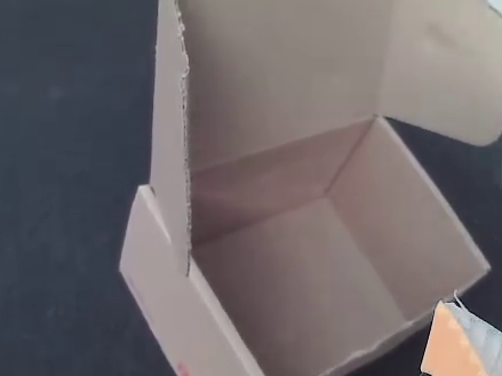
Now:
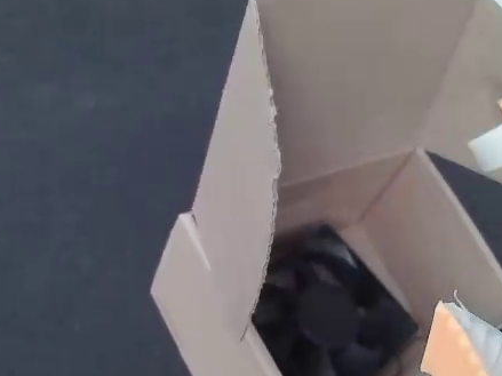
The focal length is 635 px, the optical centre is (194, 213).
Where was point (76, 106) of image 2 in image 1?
[42, 96]
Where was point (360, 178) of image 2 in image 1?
[320, 150]
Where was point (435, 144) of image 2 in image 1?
[391, 108]
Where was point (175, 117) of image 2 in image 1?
[139, 101]
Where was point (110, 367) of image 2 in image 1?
[83, 345]
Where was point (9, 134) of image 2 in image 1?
out of view
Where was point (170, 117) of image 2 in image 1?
[135, 101]
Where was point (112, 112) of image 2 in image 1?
[78, 100]
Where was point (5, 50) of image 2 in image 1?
out of view
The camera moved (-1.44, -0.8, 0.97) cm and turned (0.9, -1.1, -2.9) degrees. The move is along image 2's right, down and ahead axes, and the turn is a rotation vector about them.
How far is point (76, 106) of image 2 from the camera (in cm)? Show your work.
Match in image 1: (42, 96)
Lens distortion: too large to triangulate
Estimated depth ≈ 45.2 cm
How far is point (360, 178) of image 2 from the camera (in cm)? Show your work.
Match in image 1: (320, 150)
Lens distortion: too large to triangulate
Estimated depth ≈ 37.9 cm
